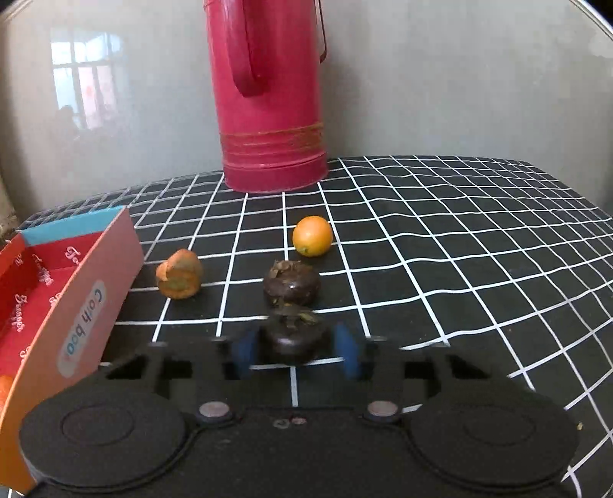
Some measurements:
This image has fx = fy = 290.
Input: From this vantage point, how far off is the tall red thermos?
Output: Around 28.0 centimetres.
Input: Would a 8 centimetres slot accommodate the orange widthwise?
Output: Yes.
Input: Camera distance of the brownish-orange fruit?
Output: Around 18.4 centimetres.
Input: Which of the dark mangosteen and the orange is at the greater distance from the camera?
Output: The orange.
